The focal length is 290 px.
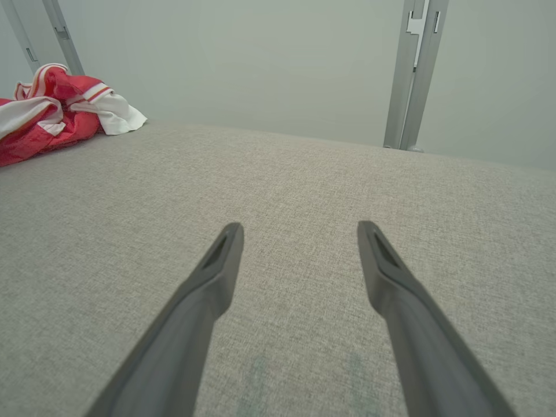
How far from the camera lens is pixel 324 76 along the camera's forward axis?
1.893 feet

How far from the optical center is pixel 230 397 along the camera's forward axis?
0.128 meters

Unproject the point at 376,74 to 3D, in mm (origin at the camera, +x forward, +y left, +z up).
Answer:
(536, -189, 257)

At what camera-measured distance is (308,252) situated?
193mm

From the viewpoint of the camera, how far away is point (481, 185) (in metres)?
0.257

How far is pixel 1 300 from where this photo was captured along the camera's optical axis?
0.602 feet

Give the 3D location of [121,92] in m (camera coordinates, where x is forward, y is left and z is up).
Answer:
(0.831, 0.453, 0.336)

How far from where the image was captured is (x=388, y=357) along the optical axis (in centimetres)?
13.5

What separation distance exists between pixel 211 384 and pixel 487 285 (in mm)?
162

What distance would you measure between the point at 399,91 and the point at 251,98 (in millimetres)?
328

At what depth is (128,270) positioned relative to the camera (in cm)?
19.2

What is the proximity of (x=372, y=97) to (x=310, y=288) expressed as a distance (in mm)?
502

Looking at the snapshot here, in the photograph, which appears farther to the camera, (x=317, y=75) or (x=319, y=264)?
(x=317, y=75)

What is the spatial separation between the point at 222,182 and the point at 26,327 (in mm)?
172

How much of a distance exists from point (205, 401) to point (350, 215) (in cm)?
15.4

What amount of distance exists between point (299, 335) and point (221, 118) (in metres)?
0.675

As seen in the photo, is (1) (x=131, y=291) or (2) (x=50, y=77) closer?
(1) (x=131, y=291)

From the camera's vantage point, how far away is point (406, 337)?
0.068m

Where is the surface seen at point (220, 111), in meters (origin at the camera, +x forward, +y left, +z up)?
(0.727, 0.146, 0.246)

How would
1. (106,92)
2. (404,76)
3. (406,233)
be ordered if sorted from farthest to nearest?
(404,76) > (106,92) > (406,233)

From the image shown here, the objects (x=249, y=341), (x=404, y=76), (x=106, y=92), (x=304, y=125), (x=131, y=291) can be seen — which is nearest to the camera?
(x=249, y=341)

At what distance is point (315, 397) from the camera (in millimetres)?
125

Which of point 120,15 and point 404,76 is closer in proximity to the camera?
point 404,76
